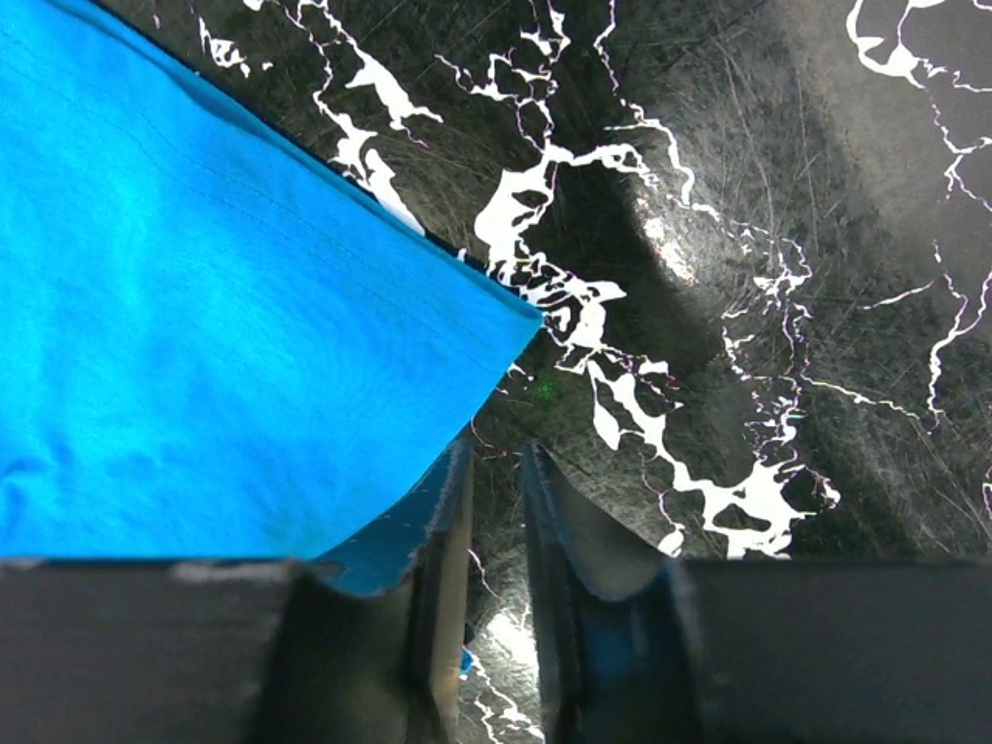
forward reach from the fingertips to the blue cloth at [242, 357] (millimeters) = 37
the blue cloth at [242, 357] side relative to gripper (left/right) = left
